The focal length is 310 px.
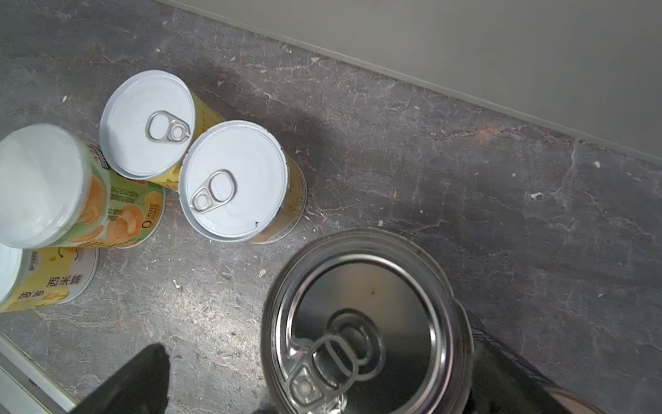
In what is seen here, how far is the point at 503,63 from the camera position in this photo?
7.42 inches

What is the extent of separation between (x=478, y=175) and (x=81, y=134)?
361 millimetres

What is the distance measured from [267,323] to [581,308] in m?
0.21

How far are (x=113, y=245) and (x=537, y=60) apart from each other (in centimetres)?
31.8

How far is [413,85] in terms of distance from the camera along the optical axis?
0.827 ft

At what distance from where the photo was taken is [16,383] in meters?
0.27

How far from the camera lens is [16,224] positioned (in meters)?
0.19

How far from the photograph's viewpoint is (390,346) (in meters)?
0.13

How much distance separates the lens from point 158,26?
0.955 feet

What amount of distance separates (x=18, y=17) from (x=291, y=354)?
0.45 metres

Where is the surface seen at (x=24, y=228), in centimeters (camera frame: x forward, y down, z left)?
(18.5, 1.2, 19.0)

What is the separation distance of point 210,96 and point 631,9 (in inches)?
10.93

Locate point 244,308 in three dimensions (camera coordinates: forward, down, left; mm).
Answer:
(249, 75, 69)

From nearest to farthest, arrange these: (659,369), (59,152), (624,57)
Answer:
(624,57) < (59,152) < (659,369)

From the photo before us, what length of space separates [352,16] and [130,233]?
0.749 feet

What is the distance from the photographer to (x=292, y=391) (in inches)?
5.25

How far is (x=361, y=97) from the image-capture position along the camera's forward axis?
25.7 centimetres

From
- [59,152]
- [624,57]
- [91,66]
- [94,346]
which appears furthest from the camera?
[91,66]

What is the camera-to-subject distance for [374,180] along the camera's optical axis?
0.25 metres

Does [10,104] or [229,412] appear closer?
[229,412]

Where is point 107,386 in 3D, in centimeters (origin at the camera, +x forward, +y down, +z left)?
(7.2, 3.9, 5.2)

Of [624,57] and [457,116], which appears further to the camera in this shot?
[457,116]

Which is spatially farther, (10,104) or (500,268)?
(10,104)
